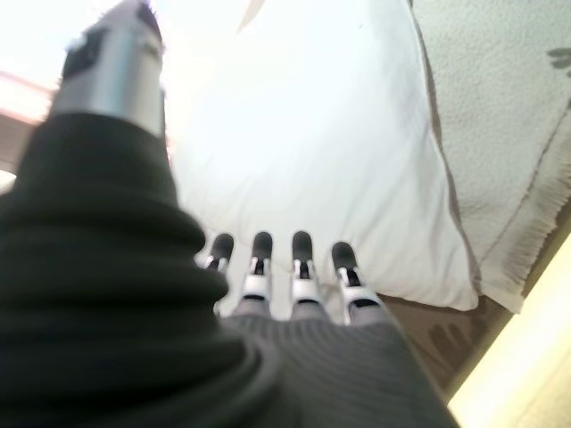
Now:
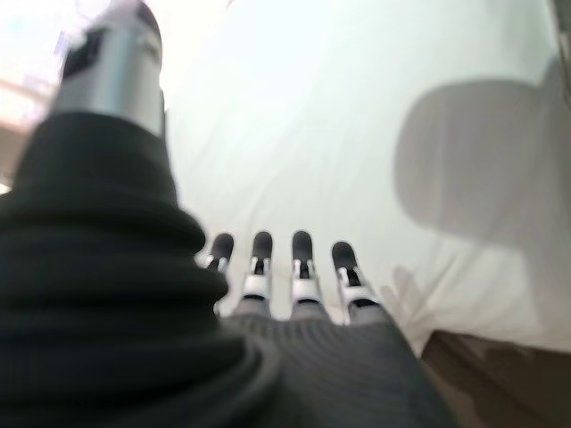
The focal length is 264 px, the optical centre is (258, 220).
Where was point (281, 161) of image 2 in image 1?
[259, 176]
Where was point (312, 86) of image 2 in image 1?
[283, 121]
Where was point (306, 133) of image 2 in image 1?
[276, 157]
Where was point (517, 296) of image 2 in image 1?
[399, 277]
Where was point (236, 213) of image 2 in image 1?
[228, 214]
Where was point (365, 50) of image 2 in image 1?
[316, 101]
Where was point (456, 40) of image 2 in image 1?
[369, 101]
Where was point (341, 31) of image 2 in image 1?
[303, 84]
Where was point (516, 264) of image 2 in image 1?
[397, 255]
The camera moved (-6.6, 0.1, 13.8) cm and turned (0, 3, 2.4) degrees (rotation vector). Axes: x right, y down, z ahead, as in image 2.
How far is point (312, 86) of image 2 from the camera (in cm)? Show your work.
Same point in image 1: (283, 121)
Lens distortion: small
Corrected for the turn = (283, 121) rotated by (0, -3, -2.4) degrees = (265, 121)
Disparity in x = 265 - 312 = -47 px
Pixels from centre = 265 - 258 = 7 px
Depth = (focal length × move right - pixels from centre × move ahead) / disparity = (264 × (-6.6) - 7 × 13.8) / (-47) = (-1742.4 - 96.6) / (-47) = -1839 / (-47) = 39.1 cm
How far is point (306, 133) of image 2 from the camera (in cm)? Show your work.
Same point in image 1: (276, 157)
Lens distortion: small
Corrected for the turn = (276, 157) rotated by (0, -3, -2.4) degrees = (260, 157)
Disparity in x = 260 - 306 = -46 px
Pixels from centre = 260 - 258 = 2 px
Depth = (focal length × move right - pixels from centre × move ahead) / disparity = (264 × (-6.6) - 2 × 13.8) / (-46) = (-1742.4 - 27.6) / (-46) = -1770 / (-46) = 38.5 cm
